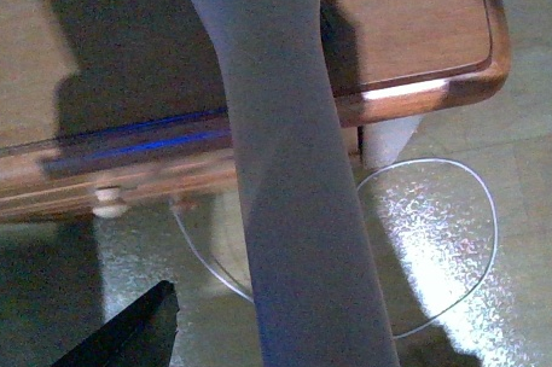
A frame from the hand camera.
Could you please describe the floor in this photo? The floor is pale and shiny, with bright light reflecting off part of it.
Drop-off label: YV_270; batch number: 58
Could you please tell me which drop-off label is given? The drop-off label given is YV_270.
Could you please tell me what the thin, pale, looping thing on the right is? A thin cable or cord.
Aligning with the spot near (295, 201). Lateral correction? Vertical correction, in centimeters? 1.4 centimeters left / 2.2 centimeters up.
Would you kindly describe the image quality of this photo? The photo is grainy and somewhat blurry, with strong glare in places.
